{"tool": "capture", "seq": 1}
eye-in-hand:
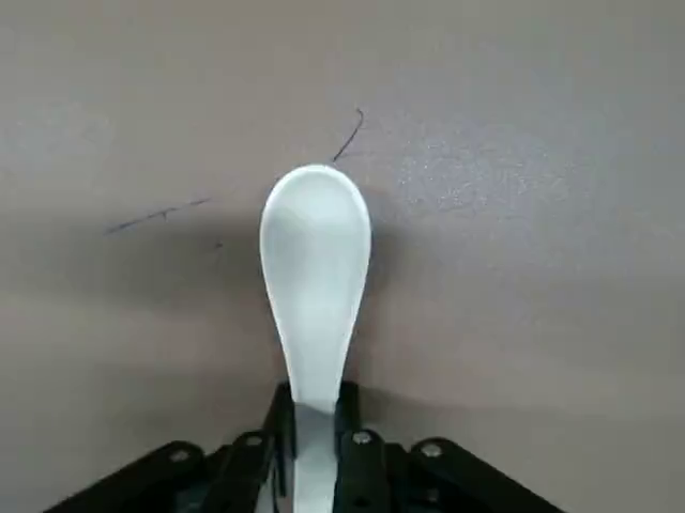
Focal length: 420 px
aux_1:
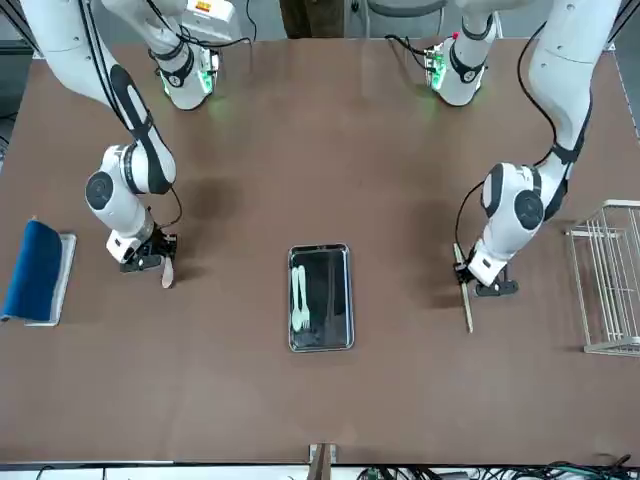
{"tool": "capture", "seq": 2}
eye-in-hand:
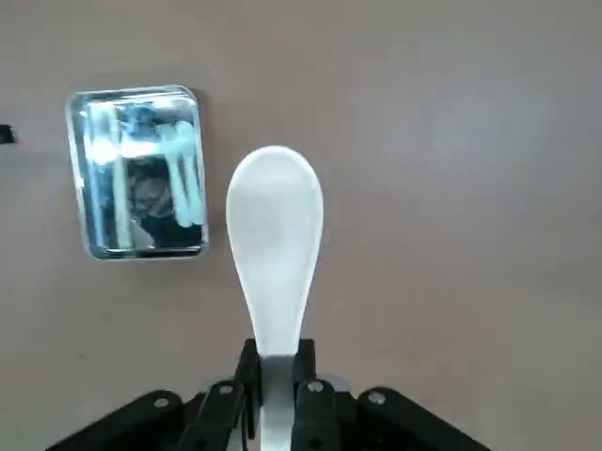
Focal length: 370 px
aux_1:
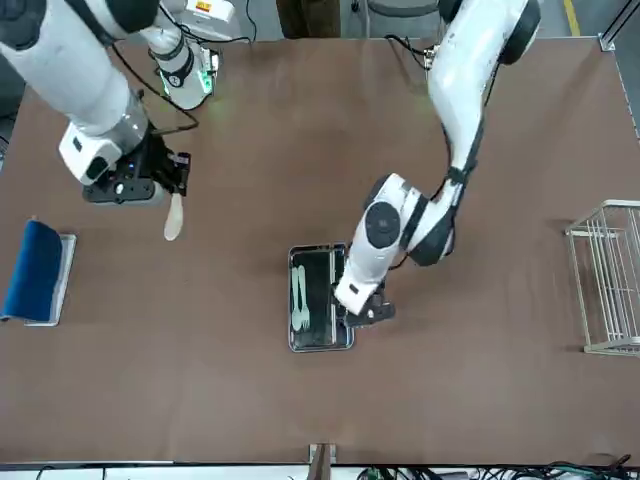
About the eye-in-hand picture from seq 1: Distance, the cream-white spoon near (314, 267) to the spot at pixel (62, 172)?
approx 3.9 in
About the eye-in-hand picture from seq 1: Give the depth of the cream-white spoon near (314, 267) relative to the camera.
The camera is 5.4 in from the cream-white spoon near (314, 267).
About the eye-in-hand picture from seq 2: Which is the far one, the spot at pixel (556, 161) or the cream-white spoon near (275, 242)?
The spot at pixel (556, 161) is the more distant one.
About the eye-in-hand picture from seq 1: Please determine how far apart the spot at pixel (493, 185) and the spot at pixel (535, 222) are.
The distance is about 0.8 in.
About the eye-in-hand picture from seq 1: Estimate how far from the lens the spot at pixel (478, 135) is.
Estimated at 5.7 in.
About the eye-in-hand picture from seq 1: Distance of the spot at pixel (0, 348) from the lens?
It's roughly 6.1 in from the lens.
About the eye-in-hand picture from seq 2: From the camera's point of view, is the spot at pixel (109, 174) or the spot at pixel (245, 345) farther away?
The farther one is the spot at pixel (109, 174).
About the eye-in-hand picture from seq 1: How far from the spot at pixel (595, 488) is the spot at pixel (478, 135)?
~5.5 in
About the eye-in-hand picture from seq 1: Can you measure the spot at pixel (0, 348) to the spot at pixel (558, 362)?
I'd say 8.2 in.
